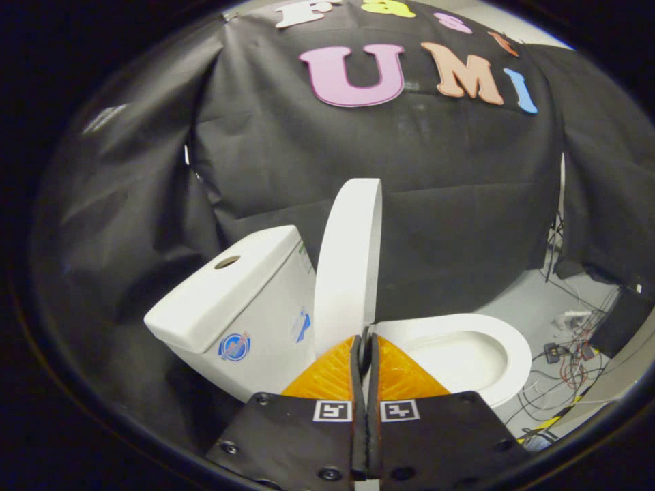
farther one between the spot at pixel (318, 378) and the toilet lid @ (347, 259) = the toilet lid @ (347, 259)
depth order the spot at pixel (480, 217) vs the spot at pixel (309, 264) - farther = the spot at pixel (480, 217)
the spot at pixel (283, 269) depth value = 0.384 metres
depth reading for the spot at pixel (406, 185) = 0.649 metres
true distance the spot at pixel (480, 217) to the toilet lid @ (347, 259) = 0.801 metres
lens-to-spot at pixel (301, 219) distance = 0.683 metres
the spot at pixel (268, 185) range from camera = 0.633 metres
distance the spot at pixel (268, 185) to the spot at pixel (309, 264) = 0.314 metres
